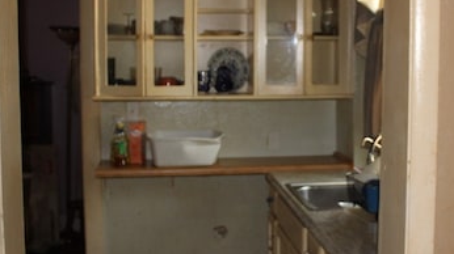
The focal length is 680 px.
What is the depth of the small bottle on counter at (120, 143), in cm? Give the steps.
Edges: (119, 120), (119, 167)
Physical span ≈ 26.0 cm
Apparent span = 167 - 120 = 47 px
Distance from the camera = focal length * physical span / apparent span = 680 * 26.0 / 47 = 376.2 cm
